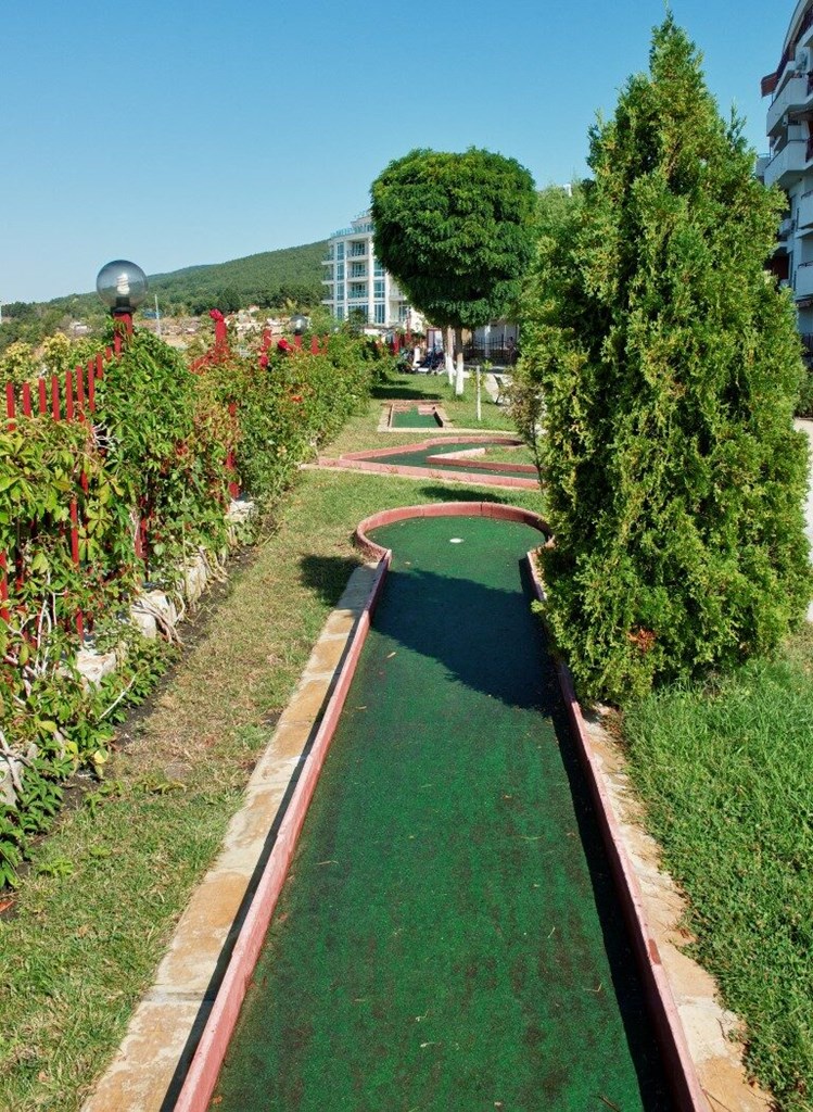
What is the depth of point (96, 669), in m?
5.404
